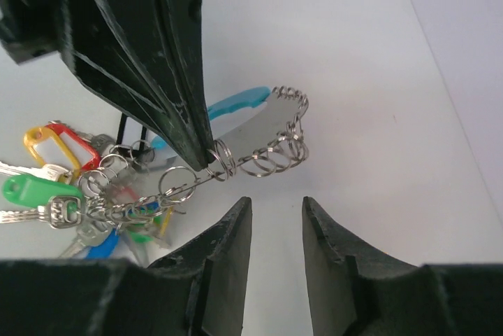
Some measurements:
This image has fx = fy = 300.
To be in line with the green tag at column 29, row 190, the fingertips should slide 177 mm to the left.
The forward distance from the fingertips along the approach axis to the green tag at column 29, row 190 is 42 mm.
